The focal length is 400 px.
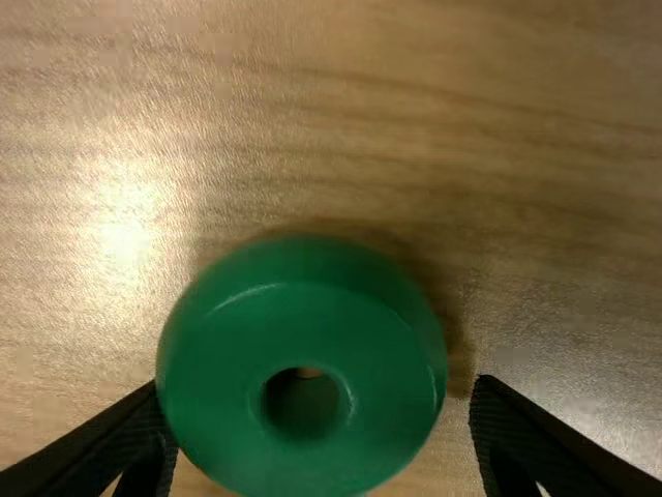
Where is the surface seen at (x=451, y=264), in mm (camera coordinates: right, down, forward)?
(27, 3, 86)

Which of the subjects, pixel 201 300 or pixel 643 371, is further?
pixel 643 371

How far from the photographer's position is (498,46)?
0.072 m

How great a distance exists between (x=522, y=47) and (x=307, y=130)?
0.042 m

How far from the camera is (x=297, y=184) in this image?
0.080 m

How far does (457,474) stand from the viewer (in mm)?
106

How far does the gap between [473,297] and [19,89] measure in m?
0.099

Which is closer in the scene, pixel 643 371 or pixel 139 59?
pixel 139 59

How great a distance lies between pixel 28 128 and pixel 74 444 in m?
0.058

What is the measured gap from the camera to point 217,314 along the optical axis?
68mm

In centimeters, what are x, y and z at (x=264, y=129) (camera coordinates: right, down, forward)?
(-1.1, -2.3, 7.6)

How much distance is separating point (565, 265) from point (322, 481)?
0.069m

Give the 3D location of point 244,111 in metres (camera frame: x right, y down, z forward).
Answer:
(-0.015, -0.026, 0.075)

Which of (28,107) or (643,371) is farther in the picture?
(643,371)

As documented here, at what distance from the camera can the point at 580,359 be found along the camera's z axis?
95mm

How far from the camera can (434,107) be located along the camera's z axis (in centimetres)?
7.6

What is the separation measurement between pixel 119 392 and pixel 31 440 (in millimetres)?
28

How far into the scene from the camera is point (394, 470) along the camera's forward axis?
0.265 ft

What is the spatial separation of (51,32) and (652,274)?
0.130 m

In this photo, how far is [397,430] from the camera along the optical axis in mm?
77

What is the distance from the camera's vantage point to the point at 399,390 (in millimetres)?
74
